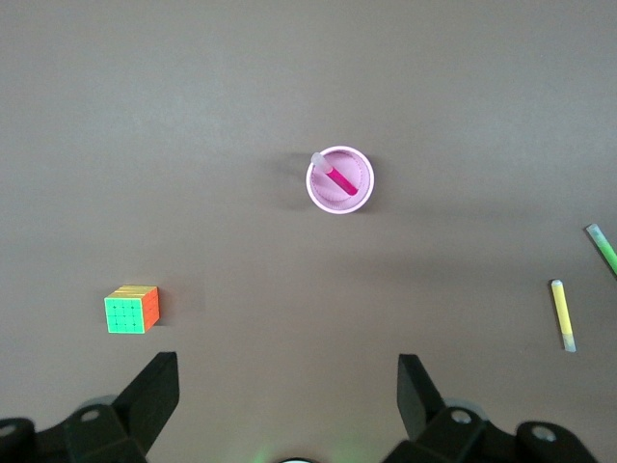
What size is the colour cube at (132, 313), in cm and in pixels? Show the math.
Actual size: about 7.8 cm
Edges: (132, 285), (132, 333)
Size in pixels = 333 - 285 = 48 px
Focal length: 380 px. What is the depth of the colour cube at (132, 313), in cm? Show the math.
Depth = focal length * actual size / size in pixels = 380 * 7.8 / 48 = 61.8 cm
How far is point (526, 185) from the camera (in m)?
0.581
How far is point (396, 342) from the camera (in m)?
0.640
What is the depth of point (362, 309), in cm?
62.9
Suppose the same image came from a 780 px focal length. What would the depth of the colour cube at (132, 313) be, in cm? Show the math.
Depth = focal length * actual size / size in pixels = 780 * 7.8 / 48 = 126.8 cm
